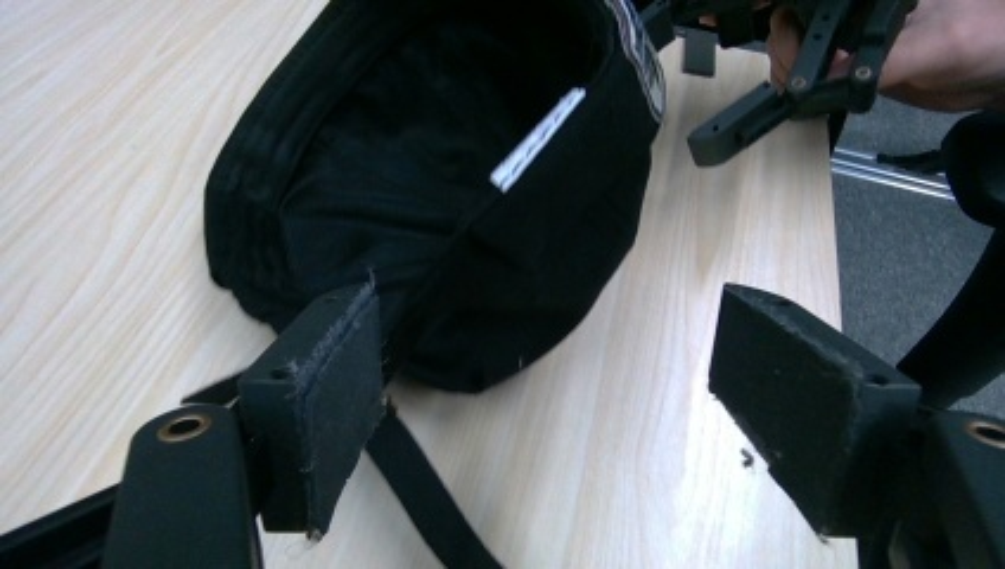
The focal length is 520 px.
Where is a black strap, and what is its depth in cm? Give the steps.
Location: (427, 499)
Edge pixels: (408, 513), (443, 489)
Size in the image = sqrt((443 - 408)^2 + (513 - 489)^2) = 42 px
True size: about 1.4 cm
Distance from the camera = focal length * true size / size in the image = 520 * 1.4 / 42 = 17.3 cm
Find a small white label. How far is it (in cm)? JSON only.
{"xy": [539, 141], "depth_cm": 14.4}
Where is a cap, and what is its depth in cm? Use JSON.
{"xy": [451, 188], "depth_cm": 27.3}
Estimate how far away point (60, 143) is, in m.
0.295
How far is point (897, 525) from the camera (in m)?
0.067
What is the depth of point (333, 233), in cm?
25.7
